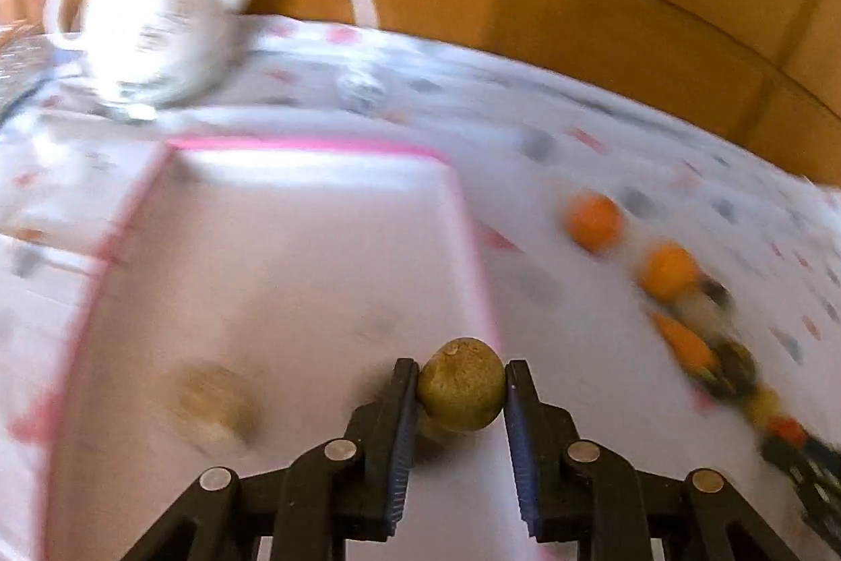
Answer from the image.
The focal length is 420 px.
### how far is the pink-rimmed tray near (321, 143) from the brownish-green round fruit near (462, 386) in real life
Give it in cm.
~19.1 centimetres

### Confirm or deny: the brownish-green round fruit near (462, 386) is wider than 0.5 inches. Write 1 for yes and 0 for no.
1

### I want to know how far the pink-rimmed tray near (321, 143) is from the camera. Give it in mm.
~238 millimetres

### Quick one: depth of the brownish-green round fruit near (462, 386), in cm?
~10.3 centimetres

